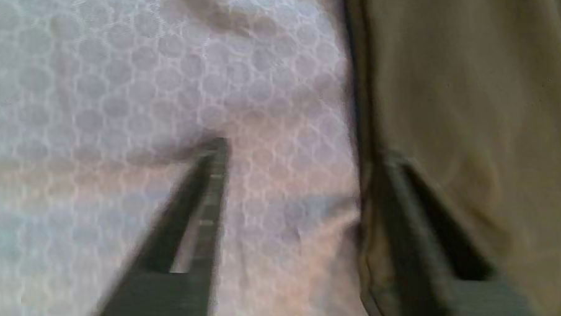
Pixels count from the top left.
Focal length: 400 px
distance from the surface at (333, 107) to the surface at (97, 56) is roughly 7.3 cm
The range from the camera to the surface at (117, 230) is 12.0 cm.
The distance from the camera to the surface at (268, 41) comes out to 12.5 cm.
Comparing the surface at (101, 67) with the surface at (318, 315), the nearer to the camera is the surface at (101, 67).
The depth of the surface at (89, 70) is 11.3 cm.
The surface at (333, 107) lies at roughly 13.4 cm from the camera.
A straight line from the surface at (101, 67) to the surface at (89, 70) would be 0.3 cm long.
